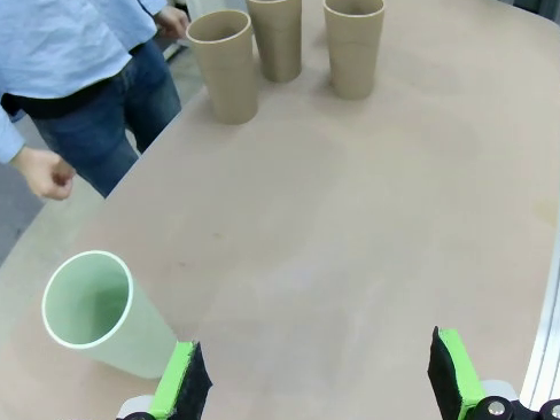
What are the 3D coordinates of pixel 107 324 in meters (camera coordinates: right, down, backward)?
(-0.177, 0.116, -0.390)

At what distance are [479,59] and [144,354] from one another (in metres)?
0.737

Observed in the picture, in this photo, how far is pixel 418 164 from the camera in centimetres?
56.0

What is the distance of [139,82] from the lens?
2.812ft

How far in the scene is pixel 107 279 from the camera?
35.9 centimetres

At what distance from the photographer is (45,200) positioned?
5.799ft

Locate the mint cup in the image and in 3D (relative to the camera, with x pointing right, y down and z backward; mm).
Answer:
[96, 312], at (-180, 100, -373)

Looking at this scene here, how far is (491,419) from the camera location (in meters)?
0.079

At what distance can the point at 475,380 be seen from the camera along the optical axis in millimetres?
99

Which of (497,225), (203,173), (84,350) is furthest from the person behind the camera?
(203,173)

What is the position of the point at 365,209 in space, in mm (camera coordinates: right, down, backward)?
(110, -1, -527)

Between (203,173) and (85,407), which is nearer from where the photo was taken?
(85,407)

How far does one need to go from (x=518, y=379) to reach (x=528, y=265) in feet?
0.485

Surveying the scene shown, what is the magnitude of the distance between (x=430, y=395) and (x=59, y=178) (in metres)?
0.665

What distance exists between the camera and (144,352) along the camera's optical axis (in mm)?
355

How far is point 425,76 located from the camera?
66.9 cm

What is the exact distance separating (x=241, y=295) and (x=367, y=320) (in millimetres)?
147

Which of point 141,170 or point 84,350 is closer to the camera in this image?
point 84,350
